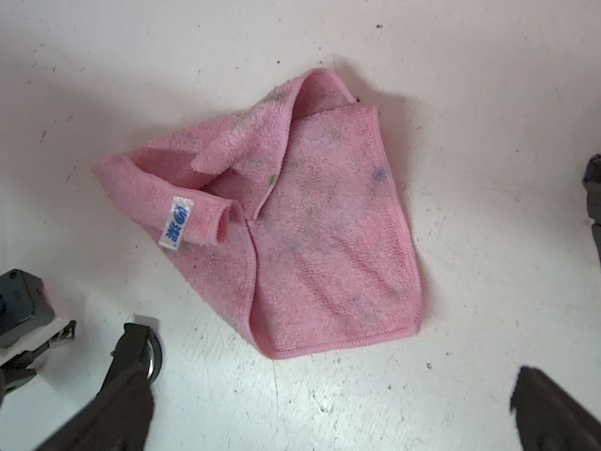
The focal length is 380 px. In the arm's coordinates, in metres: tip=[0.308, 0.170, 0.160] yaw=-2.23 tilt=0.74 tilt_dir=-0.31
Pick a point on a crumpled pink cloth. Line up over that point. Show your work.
Crumpled pink cloth: at (300, 216)
Going straight down, the gripper lands at: (410, 318)
Error right in the image ~ -0.071 m
Error up in the image ~ 0.059 m
Image right, in the arm's axes = (cos(yaw), sin(yaw)) = (cos(-2.23), sin(-2.23)) = (-0.612, -0.790)
Image up, in the arm's axes = (-sin(yaw), cos(yaw)) = (0.790, -0.612)
Move = error right * image right + error up * image up = -0.071 * (-0.612, -0.790) + 0.059 * (0.790, -0.612) = (0.090, 0.020) m
Goal = tip + move = (0.308, 0.170) + (0.090, 0.020) = (0.398, 0.190) m
Length of the move = sqrt(0.090**2 + 0.020**2) = 0.092 m
Lined up before the move (within 0.02 m)? 0.092 >= 0.02, so no
